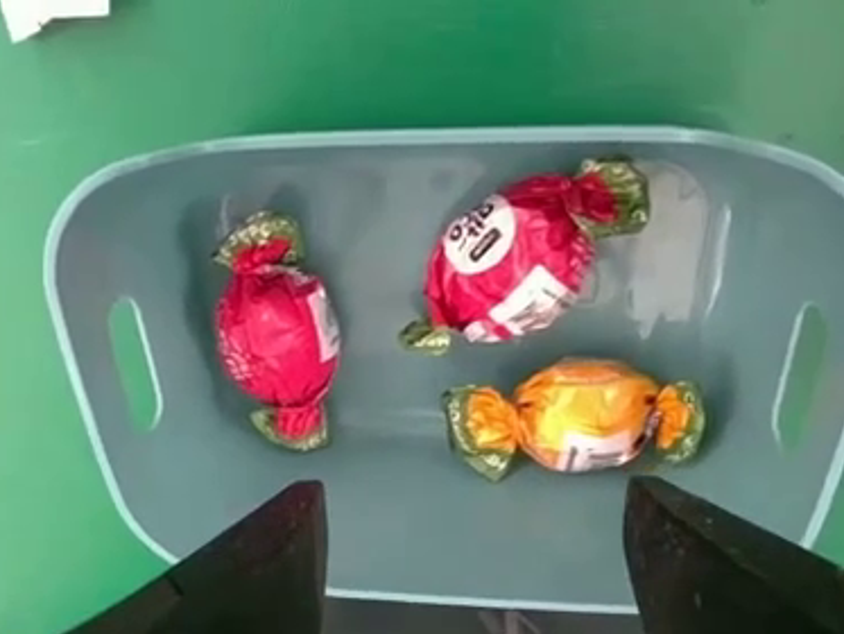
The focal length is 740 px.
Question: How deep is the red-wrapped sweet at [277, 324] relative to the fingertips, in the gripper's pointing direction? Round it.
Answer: roughly 8 centimeters

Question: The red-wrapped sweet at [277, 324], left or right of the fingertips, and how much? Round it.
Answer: 4 centimeters to the left

